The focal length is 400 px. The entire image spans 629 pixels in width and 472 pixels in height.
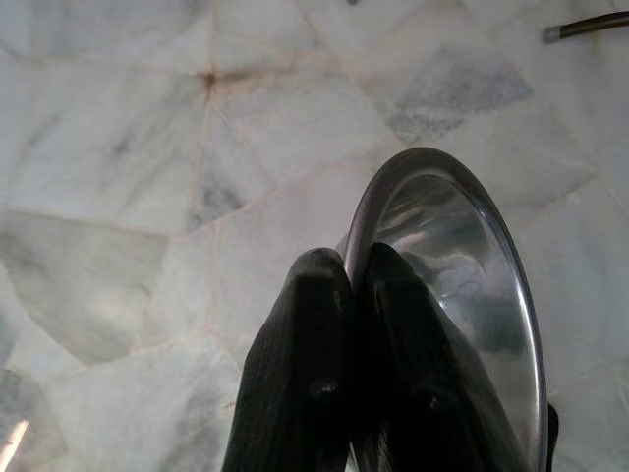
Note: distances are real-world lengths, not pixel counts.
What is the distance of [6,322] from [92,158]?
1.181 ft

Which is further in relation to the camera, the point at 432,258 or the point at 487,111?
the point at 487,111

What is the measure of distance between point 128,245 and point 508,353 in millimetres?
739

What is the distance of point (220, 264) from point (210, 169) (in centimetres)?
18.2

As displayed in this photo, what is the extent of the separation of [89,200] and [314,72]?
0.51 meters

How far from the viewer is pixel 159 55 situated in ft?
2.67

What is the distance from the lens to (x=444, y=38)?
779mm

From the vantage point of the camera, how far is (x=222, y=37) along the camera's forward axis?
2.638 feet

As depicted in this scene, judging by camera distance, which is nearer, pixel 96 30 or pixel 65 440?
pixel 65 440

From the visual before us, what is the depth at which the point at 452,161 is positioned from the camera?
147 mm

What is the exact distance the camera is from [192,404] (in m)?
0.71

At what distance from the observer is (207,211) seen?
750 millimetres

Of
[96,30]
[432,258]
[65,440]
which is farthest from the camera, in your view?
[96,30]

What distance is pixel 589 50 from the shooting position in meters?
0.79

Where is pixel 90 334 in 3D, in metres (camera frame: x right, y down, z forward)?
(-0.425, 0.187, 0.746)

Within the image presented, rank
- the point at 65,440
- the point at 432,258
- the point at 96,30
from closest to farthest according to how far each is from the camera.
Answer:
the point at 432,258 → the point at 65,440 → the point at 96,30

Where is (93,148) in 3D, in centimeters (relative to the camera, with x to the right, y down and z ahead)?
(-45.4, -17.5, 80.8)

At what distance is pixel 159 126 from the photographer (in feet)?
2.60

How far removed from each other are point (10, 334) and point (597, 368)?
41.69 inches

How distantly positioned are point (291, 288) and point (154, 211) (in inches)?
29.91

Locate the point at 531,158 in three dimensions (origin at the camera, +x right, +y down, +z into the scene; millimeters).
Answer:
(399, -142, 743)

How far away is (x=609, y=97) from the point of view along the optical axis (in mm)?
782
